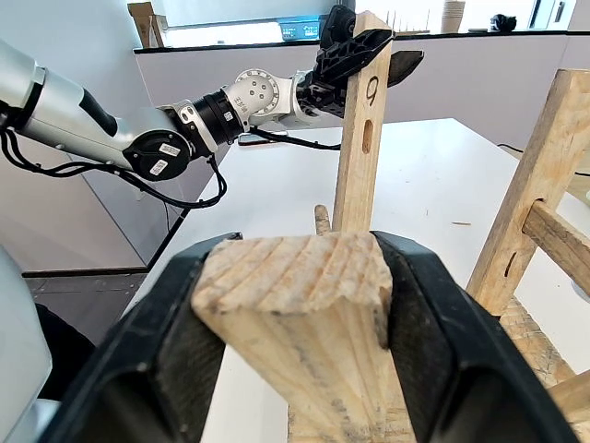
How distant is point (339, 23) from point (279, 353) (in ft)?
1.121

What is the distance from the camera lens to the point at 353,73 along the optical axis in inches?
10.13

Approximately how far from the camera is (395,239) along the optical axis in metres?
0.082

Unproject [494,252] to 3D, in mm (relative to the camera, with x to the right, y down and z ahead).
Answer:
(147, 14, 212)

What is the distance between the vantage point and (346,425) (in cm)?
10.1

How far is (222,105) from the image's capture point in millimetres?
351

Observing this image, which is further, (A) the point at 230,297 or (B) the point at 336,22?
(B) the point at 336,22

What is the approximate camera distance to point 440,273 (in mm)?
65

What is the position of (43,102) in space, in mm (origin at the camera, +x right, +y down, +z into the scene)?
(-250, -128, 270)

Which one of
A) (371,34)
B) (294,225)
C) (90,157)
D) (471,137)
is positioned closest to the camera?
(371,34)

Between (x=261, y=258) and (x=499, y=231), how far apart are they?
20.7cm

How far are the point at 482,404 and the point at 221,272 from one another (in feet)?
0.199

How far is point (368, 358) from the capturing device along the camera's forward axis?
0.252 feet

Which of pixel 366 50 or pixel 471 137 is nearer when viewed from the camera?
pixel 366 50

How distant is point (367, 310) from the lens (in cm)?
6.5

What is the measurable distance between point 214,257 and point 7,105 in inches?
13.24

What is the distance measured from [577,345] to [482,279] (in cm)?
14.8

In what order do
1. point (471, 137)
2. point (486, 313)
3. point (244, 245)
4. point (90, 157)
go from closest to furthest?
point (486, 313), point (244, 245), point (90, 157), point (471, 137)

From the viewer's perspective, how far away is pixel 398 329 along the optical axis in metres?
0.070

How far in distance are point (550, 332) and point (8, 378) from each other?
0.472m

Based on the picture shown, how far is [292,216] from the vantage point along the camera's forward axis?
1.668 feet

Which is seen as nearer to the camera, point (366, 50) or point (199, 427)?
point (199, 427)

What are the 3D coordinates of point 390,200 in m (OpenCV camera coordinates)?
(0.171, -0.062, 0.525)
